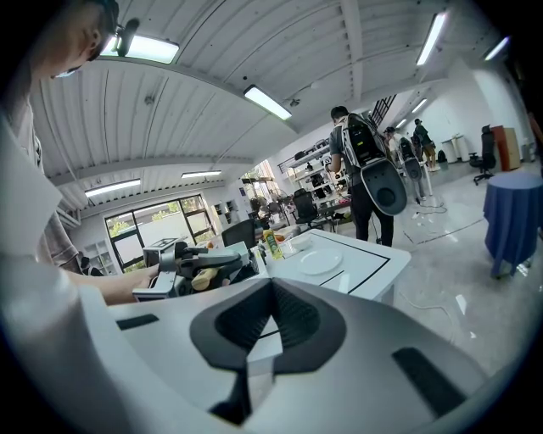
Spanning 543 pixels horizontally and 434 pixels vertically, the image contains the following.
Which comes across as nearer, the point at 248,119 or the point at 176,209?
the point at 248,119

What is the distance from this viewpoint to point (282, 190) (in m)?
4.740

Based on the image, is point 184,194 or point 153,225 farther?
point 184,194

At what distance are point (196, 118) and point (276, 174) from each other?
339.7cm

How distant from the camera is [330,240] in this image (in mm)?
528

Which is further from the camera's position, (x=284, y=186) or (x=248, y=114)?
(x=284, y=186)

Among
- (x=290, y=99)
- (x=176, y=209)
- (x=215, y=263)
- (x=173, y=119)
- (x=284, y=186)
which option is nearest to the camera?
(x=215, y=263)

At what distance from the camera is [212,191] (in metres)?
4.286

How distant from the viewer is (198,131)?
1.994m

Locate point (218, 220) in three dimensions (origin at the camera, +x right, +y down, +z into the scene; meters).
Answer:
(-1.755, 0.153, 4.090)

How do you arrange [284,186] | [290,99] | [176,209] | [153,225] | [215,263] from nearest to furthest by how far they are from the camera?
[215,263] → [290,99] → [153,225] → [176,209] → [284,186]

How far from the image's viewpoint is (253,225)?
1.553m

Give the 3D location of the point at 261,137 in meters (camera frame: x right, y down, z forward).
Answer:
(-0.252, -2.104, 3.112)

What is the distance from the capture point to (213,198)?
4.259 m

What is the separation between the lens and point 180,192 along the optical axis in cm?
377.9

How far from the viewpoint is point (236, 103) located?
1.705m

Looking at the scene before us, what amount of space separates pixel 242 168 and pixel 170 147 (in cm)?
243.5

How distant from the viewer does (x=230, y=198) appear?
4.543 metres

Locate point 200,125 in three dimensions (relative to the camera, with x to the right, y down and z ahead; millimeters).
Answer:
(-1280, -1646, 1871)

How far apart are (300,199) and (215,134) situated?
2404 millimetres

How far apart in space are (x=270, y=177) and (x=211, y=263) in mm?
4989

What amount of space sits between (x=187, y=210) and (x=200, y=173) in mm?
1693

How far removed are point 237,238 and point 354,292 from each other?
4.125 feet
